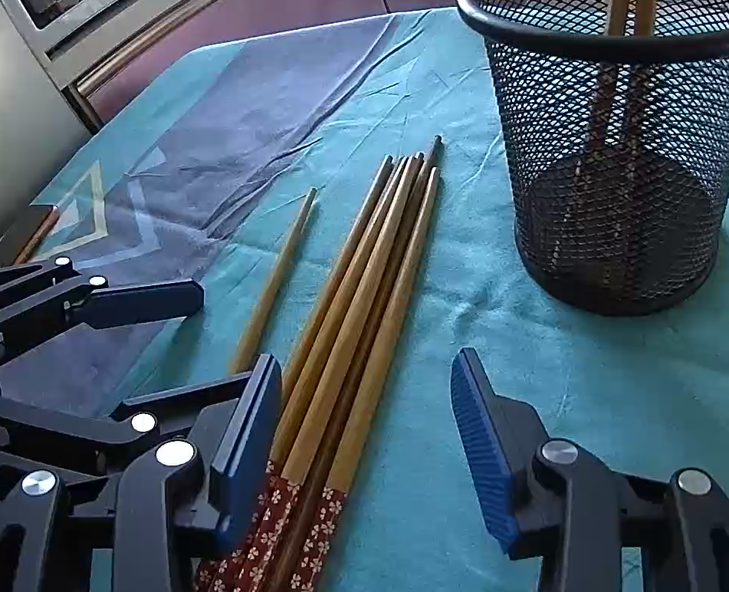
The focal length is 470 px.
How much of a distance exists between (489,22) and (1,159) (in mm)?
543

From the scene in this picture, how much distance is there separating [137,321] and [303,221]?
91mm

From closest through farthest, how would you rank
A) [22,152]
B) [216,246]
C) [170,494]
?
[170,494] → [216,246] → [22,152]

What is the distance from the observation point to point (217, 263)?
0.734ft

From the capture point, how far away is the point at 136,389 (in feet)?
0.627

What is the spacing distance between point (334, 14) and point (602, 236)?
0.940m

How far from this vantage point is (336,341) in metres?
0.166

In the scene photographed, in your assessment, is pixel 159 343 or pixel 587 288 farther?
pixel 159 343

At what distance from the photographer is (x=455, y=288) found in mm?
170

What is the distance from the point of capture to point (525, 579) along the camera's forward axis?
0.342 ft

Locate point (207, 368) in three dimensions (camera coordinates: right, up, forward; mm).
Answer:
(-64, -31, 185)

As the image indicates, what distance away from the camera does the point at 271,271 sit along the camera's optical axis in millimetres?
204

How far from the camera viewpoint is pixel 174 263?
0.236 m

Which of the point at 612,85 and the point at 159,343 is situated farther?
the point at 159,343

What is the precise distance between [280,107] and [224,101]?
75mm

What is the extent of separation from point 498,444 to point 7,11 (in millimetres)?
601

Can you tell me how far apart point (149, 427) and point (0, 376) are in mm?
208

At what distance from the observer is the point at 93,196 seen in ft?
1.088

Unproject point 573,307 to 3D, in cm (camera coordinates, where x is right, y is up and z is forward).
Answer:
(7.1, -0.5, 14.9)

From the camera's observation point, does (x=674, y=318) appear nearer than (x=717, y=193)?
No

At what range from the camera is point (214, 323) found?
0.657 ft

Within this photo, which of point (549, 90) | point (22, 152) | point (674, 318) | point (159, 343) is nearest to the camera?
point (549, 90)

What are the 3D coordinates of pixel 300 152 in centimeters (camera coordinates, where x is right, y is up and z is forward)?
(-3.6, 8.1, 25.9)
